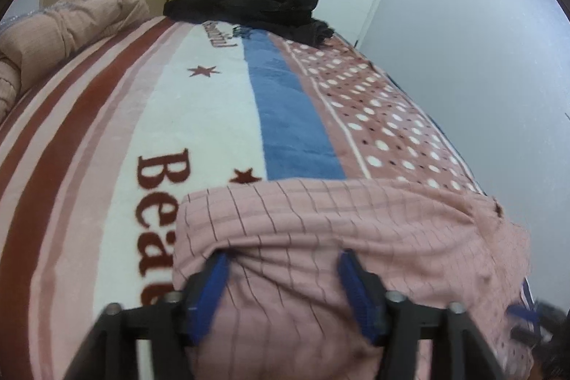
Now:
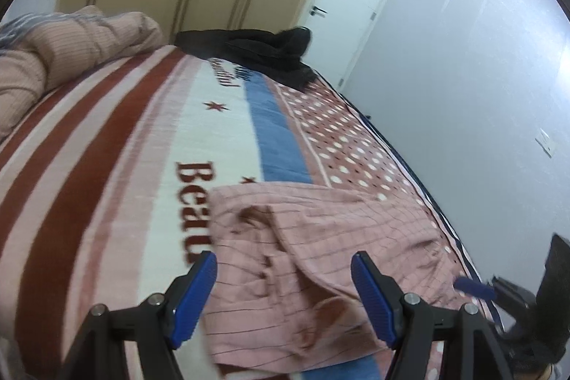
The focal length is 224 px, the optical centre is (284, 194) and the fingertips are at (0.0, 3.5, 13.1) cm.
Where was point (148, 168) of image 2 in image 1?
[99, 173]
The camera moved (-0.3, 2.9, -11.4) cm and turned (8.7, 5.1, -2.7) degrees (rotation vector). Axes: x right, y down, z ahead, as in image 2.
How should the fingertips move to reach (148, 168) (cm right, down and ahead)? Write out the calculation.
Same point in image 1: (99, 173)
Lens distortion: too large to triangulate
Estimated depth ≈ 25.6 cm
Right of the camera ≈ -18.0 cm
Down from the camera ≈ -3.4 cm
Offset = (right, down, depth) − fingertips = (-18.0, -3.4, 25.6) − (0.0, 3.5, 13.1) = (-18.0, -6.9, 12.5) cm
Is that point where the fingertips would close? no
